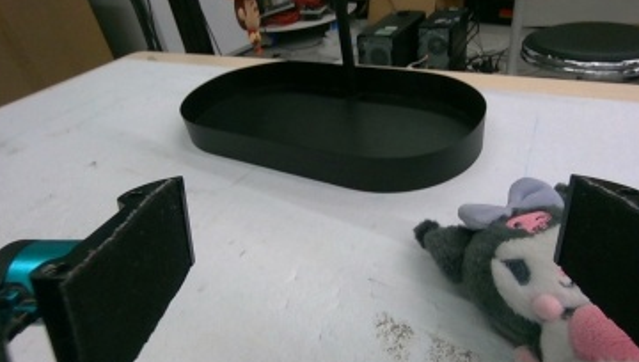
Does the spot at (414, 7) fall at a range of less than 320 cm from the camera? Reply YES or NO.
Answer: YES
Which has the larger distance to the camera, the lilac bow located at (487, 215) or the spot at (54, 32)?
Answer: spot at (54, 32)
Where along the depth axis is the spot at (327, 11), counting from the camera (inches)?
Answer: 107.6
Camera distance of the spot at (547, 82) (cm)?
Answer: 41.5
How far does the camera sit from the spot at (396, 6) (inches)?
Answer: 94.5
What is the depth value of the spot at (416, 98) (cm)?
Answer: 37.6
